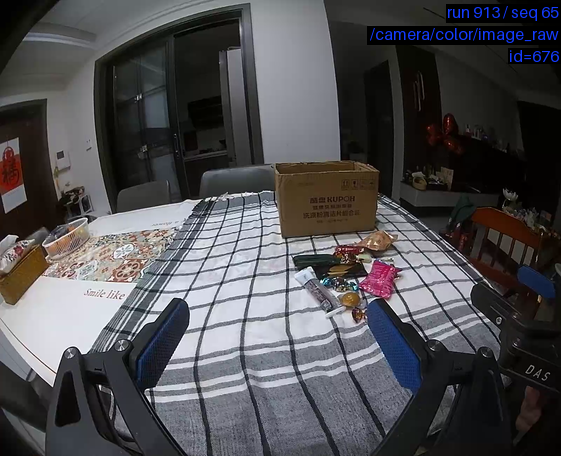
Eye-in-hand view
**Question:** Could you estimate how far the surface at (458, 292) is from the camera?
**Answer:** 0.268 meters

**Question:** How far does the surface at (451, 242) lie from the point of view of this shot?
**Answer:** 0.517 meters

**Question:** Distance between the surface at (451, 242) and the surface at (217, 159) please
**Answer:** 3.452 meters

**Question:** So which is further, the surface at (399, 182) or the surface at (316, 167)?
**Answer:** the surface at (399, 182)

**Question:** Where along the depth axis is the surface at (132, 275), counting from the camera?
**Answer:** 0.403 meters

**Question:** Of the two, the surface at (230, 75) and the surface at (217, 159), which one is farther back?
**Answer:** the surface at (217, 159)

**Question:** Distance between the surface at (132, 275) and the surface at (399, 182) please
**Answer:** 2.933 meters

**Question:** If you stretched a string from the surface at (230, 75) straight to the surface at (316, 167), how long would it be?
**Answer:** 1.513 meters

